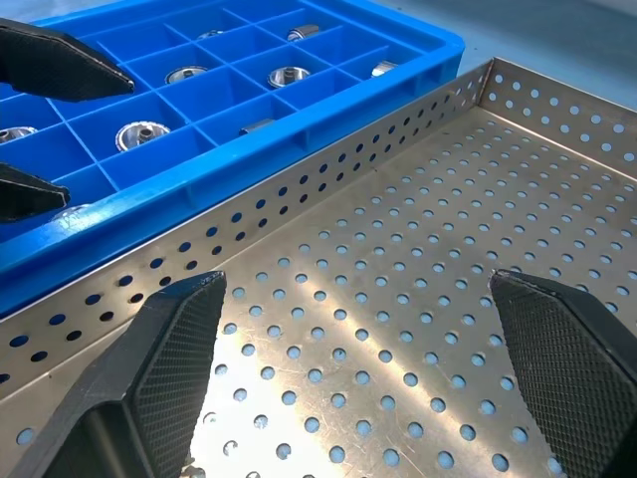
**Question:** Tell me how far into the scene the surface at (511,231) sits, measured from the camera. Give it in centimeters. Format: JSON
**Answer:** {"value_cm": 24.8}

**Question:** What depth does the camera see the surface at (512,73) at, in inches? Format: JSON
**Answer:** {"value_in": 12.0}

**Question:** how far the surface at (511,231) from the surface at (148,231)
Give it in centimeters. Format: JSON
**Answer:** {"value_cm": 21.4}

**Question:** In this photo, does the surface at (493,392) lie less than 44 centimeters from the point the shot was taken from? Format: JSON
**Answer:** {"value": true}

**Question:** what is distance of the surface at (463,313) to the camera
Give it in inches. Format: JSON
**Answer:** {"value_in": 8.3}

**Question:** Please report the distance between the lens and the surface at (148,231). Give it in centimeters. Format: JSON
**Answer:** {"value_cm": 19.7}

